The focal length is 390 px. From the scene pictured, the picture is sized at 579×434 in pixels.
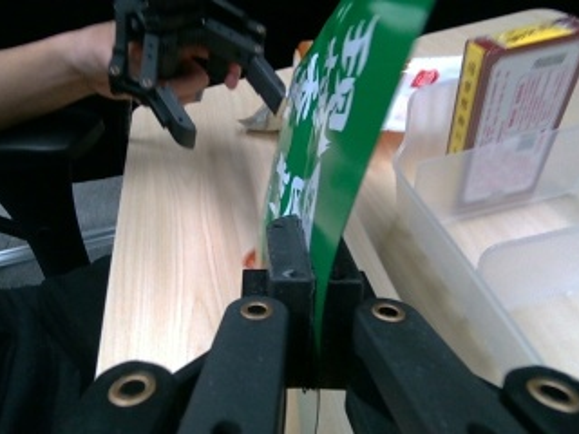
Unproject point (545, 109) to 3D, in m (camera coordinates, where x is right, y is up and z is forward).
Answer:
(0.154, 0.065, 0.249)

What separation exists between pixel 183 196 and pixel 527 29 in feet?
0.926

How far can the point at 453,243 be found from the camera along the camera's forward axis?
0.713ft

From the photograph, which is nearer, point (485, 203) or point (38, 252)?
point (485, 203)

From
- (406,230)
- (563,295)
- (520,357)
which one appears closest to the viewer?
(520,357)

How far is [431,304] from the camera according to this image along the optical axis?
0.250 meters

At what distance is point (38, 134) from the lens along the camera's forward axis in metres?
0.391

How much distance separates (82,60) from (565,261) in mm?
380

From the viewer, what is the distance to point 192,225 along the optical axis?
0.332 meters

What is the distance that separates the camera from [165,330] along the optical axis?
0.842 feet

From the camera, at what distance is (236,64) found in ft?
1.022

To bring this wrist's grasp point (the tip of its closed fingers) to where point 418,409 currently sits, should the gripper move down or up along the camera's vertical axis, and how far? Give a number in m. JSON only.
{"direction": "down", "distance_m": 0.017}

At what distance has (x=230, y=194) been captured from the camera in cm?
35.7

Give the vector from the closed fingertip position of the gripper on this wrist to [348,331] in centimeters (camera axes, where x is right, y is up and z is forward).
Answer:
(1.1, -1.6, -3.3)

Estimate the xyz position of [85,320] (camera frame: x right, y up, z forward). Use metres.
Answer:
(-0.192, -0.098, 0.355)

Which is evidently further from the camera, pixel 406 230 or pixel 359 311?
pixel 406 230

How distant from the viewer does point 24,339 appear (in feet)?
0.995

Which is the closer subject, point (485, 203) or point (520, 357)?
point (520, 357)

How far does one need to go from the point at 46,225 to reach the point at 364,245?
0.398m

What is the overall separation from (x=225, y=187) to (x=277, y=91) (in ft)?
0.370

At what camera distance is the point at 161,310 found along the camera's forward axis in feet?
0.884

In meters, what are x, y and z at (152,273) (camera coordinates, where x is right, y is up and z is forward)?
(-0.105, -0.044, 0.295)

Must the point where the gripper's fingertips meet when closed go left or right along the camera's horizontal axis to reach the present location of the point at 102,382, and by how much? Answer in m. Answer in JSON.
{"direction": "left", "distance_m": 0.027}

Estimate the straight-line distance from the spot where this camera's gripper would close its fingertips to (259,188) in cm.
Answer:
24.9

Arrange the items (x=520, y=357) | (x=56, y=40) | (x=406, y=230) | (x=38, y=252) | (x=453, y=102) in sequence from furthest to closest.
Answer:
(x=38, y=252), (x=56, y=40), (x=406, y=230), (x=453, y=102), (x=520, y=357)

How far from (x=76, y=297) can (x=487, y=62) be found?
0.390 m

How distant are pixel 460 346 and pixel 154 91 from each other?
0.244 meters
